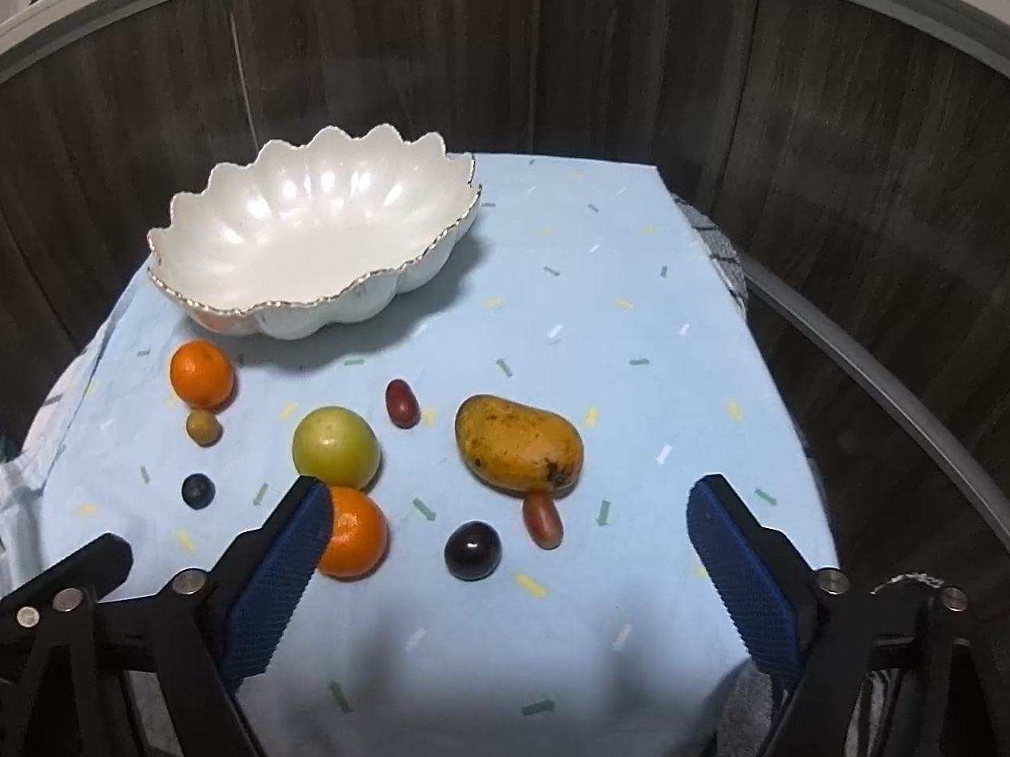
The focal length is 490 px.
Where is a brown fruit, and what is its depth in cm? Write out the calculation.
Location: (399, 397)
Endpoints: (393, 379), (409, 427)
Span in pixels = √((409 − 393)² + (427 − 379)²) = 51 px
Actual span ≈ 3.1 cm
Distance from the camera = focal length × actual span / span in pixels = 490 × 3.1 / 51 = 29.8 cm
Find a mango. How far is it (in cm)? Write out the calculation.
Location: (522, 450)
Endpoints: (455, 430), (581, 466)
Span in pixels = √((581 − 455)² + (466 − 430)²) = 131 px
Actual span ≈ 6.9 cm
Distance from the camera = focal length × actual span / span in pixels = 490 × 6.9 / 131 = 25.8 cm
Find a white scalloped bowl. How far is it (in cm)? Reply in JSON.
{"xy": [302, 240], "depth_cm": 41.8}
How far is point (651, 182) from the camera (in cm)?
49.9
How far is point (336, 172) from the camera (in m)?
0.454
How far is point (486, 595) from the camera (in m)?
0.212
